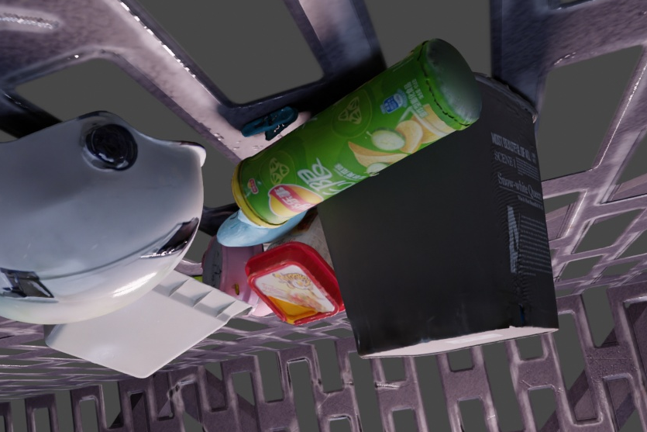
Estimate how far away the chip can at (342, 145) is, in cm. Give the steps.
Edges: (244, 216), (469, 69)
Physical span across the view ≈ 22.4 cm
Apparent span = √((469 - 244)² + (216 - 69)²) = 269 px
Focal length ≈ 710 px
Distance from the camera = focal length × physical span / apparent span = 710 × 22.4 / 269 = 59.1 cm
